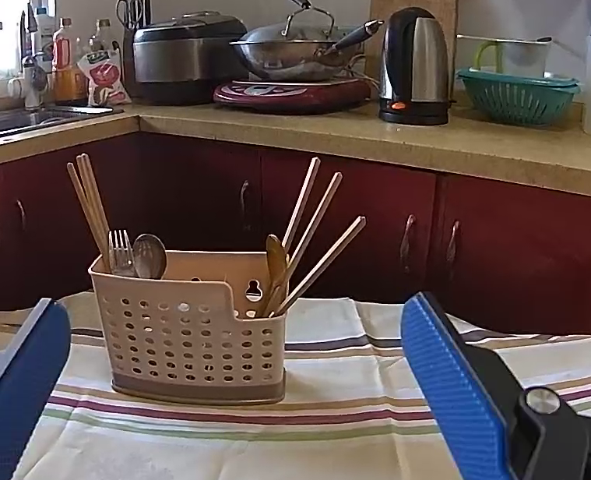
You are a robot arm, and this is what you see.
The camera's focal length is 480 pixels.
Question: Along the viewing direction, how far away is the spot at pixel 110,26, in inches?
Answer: Approx. 50.5 inches.

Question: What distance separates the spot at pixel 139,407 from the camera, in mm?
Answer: Approx. 446 millimeters.

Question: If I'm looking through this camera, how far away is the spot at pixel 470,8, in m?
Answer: Approx. 1.095 meters.

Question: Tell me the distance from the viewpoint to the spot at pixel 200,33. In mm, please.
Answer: Approx. 1111 millimeters.

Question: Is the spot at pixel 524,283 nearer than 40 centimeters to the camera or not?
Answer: Nope.

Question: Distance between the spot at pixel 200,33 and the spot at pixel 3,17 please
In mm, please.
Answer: Approx. 762 millimeters.

